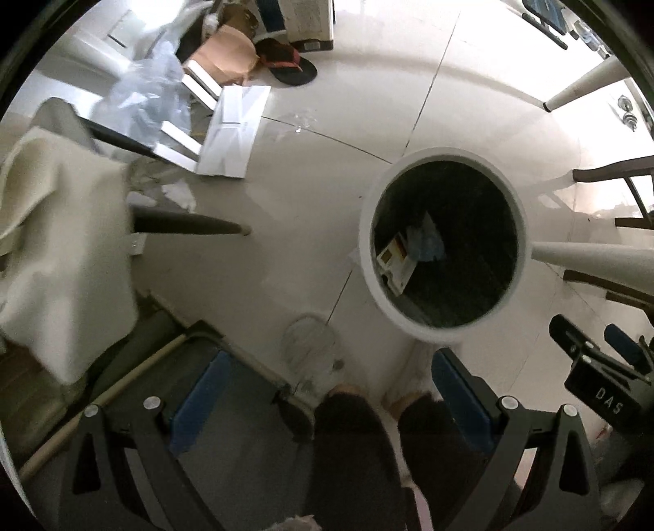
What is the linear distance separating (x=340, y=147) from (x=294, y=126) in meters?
0.10

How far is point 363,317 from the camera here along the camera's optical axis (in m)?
0.48

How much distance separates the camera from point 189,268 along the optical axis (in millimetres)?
487

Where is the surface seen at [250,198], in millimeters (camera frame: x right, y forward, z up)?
(-159, 465, 157)

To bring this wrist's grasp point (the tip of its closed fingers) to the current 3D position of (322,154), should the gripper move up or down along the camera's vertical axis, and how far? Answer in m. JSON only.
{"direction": "up", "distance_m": 0.273}

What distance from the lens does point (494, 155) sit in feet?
1.37

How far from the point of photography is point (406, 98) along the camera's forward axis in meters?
0.42

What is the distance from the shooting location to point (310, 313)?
49.1cm

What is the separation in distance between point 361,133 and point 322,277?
29.9 centimetres

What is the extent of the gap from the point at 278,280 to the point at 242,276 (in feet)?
0.25

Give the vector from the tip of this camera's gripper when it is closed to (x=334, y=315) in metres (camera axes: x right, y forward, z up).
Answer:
(0.009, 0.354, -0.040)

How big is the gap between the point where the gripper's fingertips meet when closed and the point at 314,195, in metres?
0.38

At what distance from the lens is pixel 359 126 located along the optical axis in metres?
0.44

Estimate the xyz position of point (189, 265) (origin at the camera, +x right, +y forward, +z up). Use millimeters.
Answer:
(-305, 486, 27)

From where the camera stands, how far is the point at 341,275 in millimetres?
476

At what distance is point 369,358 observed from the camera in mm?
492

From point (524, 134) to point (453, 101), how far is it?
0.682 ft

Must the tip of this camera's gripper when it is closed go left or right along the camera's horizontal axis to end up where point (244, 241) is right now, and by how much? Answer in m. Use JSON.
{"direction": "left", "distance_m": 0.170}

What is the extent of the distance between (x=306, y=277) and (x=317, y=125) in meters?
0.31

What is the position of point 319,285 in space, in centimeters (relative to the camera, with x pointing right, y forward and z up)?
(-2.1, 48.2, -1.6)

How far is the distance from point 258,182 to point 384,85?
345mm

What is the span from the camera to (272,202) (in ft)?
1.52
